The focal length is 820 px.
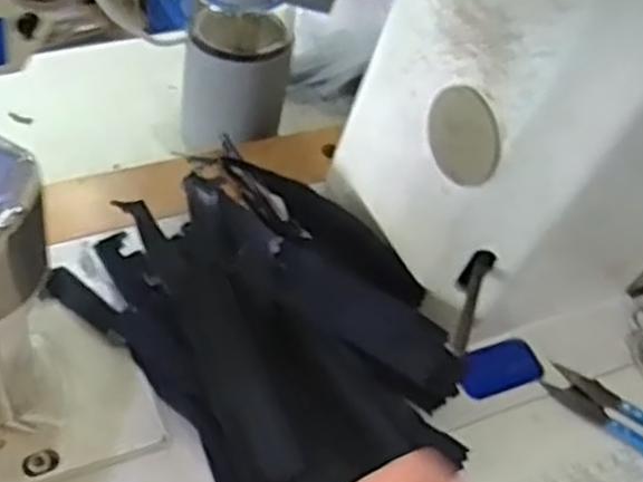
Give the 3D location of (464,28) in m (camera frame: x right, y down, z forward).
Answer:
(0.062, -0.095, 0.382)

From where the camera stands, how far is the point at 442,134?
16.12 inches

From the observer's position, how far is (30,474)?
0.38m

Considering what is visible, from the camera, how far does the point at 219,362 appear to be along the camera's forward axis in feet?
1.40

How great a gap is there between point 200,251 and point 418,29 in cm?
16.0

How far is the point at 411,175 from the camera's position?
0.44 m

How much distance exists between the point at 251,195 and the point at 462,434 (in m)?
0.18

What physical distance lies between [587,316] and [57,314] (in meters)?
0.32

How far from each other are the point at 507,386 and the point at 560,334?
0.05 meters

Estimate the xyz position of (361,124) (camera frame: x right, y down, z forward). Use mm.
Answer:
(21, -66, 476)

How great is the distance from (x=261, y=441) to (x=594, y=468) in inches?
7.03

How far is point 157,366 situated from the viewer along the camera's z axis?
1.393 ft

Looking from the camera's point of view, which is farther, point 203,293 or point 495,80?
point 203,293

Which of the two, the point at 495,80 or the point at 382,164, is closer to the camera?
the point at 495,80

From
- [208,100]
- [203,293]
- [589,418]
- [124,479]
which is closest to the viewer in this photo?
[124,479]

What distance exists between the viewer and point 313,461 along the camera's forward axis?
0.41m

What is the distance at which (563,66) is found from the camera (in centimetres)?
34.4

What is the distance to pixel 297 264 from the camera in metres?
0.45

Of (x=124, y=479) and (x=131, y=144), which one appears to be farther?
(x=131, y=144)

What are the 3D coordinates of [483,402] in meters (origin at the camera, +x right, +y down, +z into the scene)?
(0.087, 0.089, 0.475)

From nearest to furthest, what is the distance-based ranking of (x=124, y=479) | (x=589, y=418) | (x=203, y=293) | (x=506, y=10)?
(x=506, y=10), (x=124, y=479), (x=203, y=293), (x=589, y=418)

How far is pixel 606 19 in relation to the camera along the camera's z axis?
12.85 inches

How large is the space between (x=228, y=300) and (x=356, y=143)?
12.3 cm
